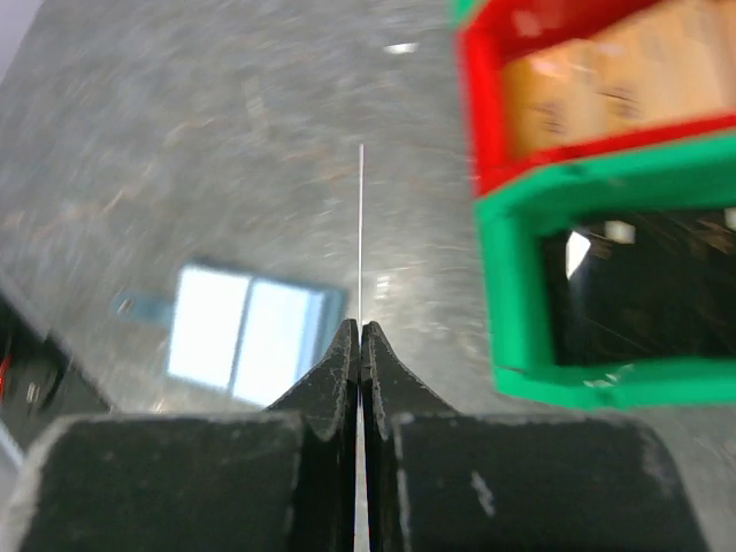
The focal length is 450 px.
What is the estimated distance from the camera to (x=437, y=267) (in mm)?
328

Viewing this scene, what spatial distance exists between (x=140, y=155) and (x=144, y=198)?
4.6cm

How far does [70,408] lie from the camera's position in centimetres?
44.9

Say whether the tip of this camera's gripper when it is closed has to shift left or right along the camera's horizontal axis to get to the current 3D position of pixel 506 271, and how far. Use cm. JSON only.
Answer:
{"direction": "right", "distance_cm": 8.5}

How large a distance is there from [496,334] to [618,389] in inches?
3.01

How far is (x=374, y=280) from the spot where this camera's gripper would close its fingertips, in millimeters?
196

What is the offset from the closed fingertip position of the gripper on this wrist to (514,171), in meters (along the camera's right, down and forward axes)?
(0.086, -0.077, 0.104)

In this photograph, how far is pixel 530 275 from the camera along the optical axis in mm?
273

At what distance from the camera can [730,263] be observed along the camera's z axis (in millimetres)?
245

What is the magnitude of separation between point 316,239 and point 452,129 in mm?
135

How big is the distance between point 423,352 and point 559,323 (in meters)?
0.094

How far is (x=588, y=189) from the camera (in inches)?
9.38

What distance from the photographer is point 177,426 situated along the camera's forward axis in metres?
0.034

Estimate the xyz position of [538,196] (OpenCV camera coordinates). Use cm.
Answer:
(9.4, -4.5, 24.6)

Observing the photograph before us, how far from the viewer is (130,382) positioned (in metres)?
0.427

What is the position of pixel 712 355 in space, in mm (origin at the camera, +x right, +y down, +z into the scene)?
(192, 43, 247)

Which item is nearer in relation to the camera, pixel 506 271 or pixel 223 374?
pixel 506 271

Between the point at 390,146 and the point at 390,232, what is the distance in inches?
2.69

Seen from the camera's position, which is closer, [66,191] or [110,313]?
[110,313]

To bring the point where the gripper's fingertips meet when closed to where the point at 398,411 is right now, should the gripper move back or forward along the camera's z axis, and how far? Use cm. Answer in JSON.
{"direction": "back", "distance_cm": 7.2}

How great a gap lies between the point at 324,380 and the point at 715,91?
284 millimetres

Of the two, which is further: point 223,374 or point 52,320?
point 52,320

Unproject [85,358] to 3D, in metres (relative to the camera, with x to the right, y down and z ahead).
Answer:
(-0.285, 0.082, 0.453)

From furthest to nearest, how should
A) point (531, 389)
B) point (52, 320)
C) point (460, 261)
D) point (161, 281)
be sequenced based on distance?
point (52, 320) → point (161, 281) → point (460, 261) → point (531, 389)

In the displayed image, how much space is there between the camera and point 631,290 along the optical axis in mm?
265

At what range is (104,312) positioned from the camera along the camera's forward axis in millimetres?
450

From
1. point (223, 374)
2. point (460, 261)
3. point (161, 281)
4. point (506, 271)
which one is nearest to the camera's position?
point (506, 271)
